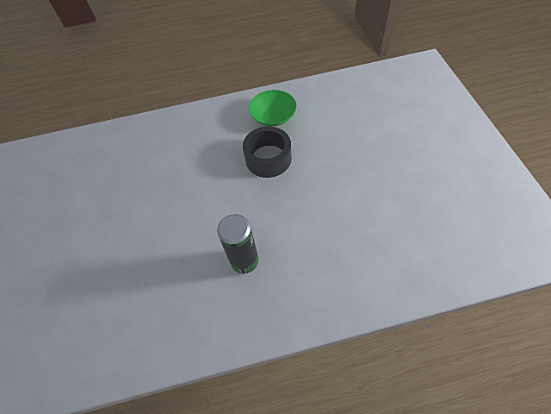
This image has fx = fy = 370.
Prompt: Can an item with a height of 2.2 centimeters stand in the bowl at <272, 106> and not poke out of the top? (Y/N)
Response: Y

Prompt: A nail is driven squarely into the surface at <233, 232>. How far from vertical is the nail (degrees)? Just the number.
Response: 0

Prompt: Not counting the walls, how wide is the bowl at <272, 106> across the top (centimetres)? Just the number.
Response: 10.6

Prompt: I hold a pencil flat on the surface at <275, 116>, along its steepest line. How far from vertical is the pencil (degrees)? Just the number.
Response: 90

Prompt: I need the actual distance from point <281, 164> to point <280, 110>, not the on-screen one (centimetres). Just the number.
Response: 18.3

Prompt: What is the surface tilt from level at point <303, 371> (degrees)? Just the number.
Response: 0

